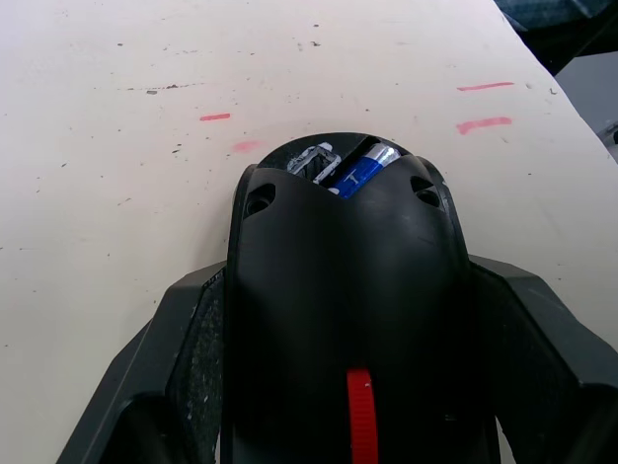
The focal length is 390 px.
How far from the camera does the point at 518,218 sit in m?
0.121

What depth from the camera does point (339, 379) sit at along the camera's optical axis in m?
0.073

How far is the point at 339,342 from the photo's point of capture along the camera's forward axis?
76mm

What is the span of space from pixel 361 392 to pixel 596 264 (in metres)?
0.089

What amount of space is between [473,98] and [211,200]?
0.108 meters

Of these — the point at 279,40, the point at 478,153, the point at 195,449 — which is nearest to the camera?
the point at 195,449

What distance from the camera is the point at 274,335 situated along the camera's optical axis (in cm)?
7.7

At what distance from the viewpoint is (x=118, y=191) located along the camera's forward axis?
0.130m

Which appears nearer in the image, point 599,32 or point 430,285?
point 430,285

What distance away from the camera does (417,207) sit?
0.301ft

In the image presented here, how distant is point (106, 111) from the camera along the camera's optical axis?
153 millimetres

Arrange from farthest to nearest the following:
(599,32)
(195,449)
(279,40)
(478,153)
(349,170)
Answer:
1. (599,32)
2. (279,40)
3. (478,153)
4. (349,170)
5. (195,449)

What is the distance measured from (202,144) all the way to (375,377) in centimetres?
10.4

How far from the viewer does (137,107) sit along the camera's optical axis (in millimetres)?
153

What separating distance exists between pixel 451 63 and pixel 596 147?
0.212 feet

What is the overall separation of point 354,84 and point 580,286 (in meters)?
0.107

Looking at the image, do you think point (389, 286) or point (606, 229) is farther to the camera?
point (606, 229)

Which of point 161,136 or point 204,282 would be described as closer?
point 204,282

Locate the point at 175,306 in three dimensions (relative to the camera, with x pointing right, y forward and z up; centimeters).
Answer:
(-2.4, 6.8, -1.3)

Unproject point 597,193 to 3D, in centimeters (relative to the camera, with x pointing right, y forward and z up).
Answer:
(9.5, 12.5, 1.3)

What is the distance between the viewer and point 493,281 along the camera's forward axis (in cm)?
7.6

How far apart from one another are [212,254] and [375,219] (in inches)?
2.09

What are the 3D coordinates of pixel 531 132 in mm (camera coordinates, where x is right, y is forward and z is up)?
(82, 140, 37)
